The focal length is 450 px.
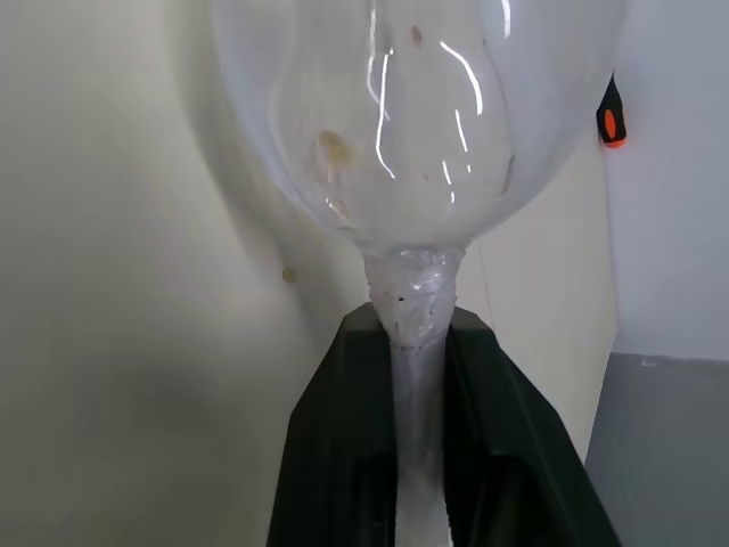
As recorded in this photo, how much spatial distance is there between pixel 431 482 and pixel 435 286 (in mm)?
33

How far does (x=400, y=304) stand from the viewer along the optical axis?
73 mm

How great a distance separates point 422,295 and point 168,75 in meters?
0.06

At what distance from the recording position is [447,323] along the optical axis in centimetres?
7.4

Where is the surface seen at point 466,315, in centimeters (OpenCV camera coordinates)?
(1.8, 0.7, 7.8)

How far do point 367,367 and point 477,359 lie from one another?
0.056 ft

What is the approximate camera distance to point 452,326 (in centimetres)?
7.4

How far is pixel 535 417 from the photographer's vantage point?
63 mm

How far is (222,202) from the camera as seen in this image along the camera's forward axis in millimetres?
89

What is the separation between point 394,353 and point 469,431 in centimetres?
1.8

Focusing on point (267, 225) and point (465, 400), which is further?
point (267, 225)

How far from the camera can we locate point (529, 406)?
0.06m

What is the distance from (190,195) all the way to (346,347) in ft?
0.14

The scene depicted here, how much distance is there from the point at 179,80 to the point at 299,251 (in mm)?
43

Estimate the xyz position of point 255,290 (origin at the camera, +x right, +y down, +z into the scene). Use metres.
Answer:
(-0.023, 0.004, 0.095)

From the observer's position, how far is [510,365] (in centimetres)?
6.9

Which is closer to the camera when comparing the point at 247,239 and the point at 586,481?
the point at 586,481

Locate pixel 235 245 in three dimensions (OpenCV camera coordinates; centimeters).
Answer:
(-2.6, -0.6, 9.1)

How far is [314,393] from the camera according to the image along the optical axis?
0.213 feet

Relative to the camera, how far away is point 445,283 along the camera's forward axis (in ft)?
0.24
